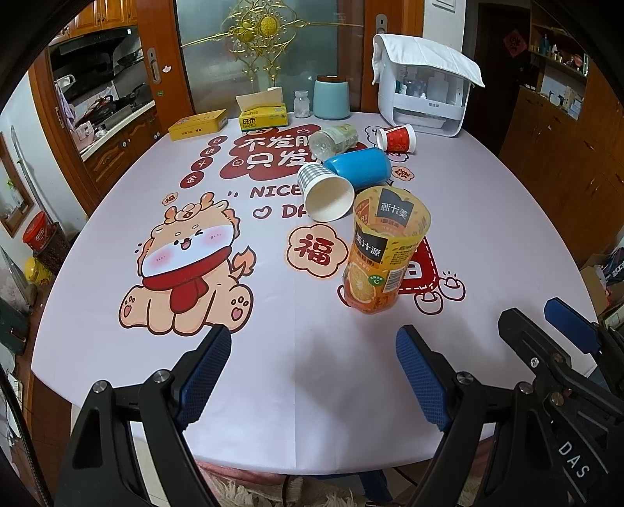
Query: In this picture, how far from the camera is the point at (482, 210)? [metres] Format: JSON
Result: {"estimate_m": 0.372}
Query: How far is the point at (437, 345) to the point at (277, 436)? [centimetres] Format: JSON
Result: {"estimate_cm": 19.4}
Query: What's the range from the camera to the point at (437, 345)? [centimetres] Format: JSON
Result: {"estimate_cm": 23.2}
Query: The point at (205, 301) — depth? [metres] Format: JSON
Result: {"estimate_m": 0.272}
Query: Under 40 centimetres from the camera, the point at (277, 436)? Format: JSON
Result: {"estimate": true}
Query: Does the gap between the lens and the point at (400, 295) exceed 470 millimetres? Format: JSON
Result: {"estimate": false}
